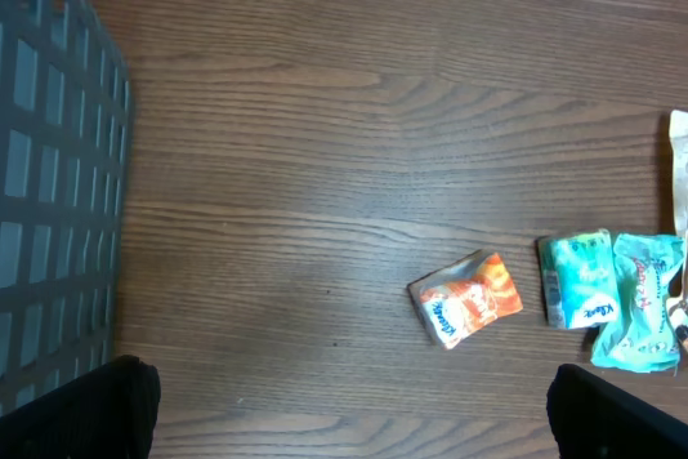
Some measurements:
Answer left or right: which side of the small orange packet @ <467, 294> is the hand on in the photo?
left
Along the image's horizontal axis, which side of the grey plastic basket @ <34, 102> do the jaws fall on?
right
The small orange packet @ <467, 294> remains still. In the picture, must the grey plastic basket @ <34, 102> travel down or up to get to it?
down
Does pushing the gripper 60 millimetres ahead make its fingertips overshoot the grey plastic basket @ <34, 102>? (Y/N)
N
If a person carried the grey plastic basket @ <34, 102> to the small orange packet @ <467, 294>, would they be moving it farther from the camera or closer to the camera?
farther
